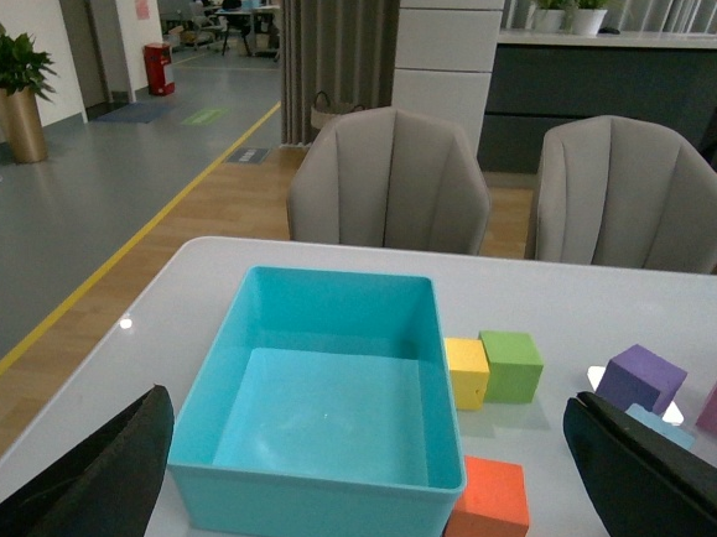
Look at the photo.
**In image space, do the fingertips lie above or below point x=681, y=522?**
above

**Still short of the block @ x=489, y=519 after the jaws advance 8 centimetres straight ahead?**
yes

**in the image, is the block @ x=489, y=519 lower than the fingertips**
yes

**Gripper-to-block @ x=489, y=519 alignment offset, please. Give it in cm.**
right: 12.8 centimetres, down: 28.0 centimetres

